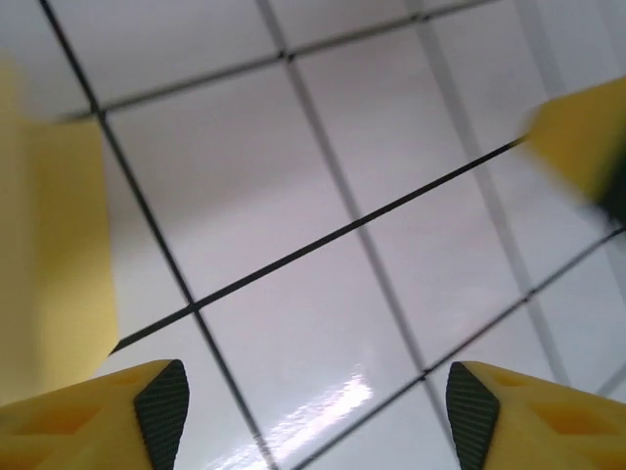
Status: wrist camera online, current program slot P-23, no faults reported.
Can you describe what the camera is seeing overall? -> The view shows a glossy, pale tiled surface crossed by dark lines, with a bright reflection near the bottom. Two yellow gripper fingers with dark tips reach in from the lower corners. A yellowish item sits along the left edge, and a blurry yellow and dark shape is at the right.
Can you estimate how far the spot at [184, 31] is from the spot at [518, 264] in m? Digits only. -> 0.251
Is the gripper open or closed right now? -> Open
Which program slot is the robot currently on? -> P-23
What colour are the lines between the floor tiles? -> Dark grey to black
